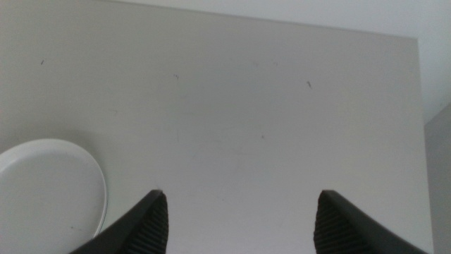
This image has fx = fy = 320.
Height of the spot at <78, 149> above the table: 1.5 centimetres
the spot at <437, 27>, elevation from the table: 2.9 centimetres
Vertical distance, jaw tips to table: 28.3 centimetres
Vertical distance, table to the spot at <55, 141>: 1.9 centimetres
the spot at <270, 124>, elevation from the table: 0.0 centimetres
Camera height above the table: 40.3 centimetres
